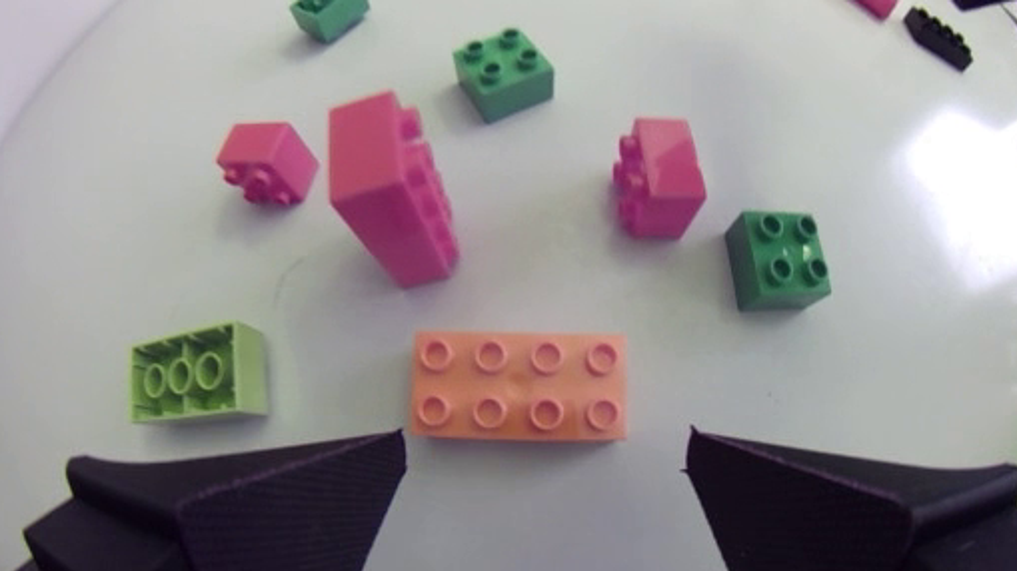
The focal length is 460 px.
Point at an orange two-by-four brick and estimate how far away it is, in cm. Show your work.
Pixel: (520, 384)
Opposite edges: (412, 384), (626, 389)
Apparent size = √((626 - 412)² + (389 - 384)²) = 214 px
Actual size ≈ 6.1 cm
Distance = focal length × actual size / apparent size = 460 × 6.1 / 214 = 13.1 cm
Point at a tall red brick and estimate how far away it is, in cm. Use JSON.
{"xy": [390, 184], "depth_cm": 9.6}
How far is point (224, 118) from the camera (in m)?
0.179
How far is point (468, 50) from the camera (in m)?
0.156
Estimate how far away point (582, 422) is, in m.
0.124
